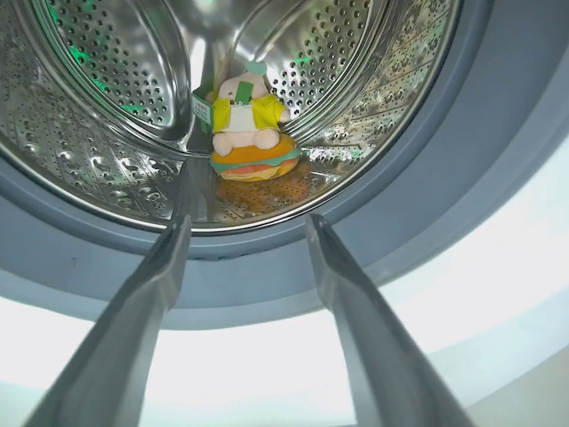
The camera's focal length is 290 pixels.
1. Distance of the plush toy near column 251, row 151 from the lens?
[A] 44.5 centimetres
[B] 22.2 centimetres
A
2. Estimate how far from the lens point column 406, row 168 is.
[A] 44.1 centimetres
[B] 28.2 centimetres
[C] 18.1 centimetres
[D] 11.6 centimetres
C
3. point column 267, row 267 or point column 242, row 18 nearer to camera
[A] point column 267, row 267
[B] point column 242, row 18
A
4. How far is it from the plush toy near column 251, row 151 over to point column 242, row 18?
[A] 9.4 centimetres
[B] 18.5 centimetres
B
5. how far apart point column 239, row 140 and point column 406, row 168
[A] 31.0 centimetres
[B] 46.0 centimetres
A
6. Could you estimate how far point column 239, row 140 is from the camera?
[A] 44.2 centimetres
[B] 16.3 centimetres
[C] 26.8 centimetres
A
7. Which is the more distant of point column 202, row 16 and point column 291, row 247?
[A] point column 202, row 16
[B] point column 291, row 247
A
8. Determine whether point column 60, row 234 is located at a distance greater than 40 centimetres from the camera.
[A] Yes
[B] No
B
